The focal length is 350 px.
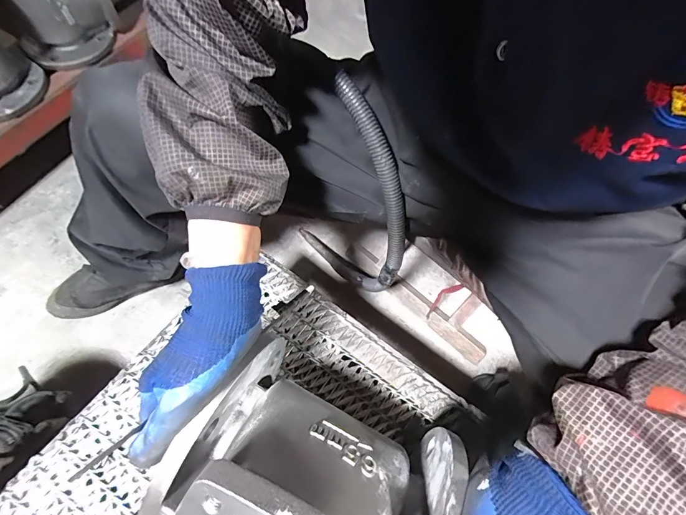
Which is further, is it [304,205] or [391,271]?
[391,271]

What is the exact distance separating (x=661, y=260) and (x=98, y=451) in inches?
22.86

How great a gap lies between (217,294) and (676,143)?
0.260 meters

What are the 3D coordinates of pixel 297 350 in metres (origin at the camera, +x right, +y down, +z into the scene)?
(-0.057, 0.118, 0.445)

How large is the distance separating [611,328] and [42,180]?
0.996 metres

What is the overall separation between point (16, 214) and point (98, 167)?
62.0 centimetres

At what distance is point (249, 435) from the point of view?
26.1 centimetres

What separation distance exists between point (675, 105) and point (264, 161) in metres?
0.238

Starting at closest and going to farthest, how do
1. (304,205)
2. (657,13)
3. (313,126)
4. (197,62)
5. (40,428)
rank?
(657,13)
(197,62)
(313,126)
(304,205)
(40,428)

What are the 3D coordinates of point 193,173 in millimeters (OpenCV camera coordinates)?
(-98, -55, 232)

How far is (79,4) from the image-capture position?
2.223ft

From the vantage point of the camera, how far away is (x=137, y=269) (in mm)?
558

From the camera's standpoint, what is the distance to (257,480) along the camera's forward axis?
0.653ft

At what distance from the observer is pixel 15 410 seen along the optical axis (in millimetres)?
504

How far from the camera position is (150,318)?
25.80 inches

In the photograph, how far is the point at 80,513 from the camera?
365mm

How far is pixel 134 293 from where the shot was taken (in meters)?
0.659

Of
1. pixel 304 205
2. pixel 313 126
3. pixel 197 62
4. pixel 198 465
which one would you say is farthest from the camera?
pixel 304 205

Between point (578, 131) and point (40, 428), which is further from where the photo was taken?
point (40, 428)

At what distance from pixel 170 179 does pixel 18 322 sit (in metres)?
0.617

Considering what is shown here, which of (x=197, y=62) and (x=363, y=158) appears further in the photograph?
(x=363, y=158)

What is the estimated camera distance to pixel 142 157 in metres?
0.310

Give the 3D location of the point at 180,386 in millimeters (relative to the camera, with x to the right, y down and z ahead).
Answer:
(-106, 84, 229)
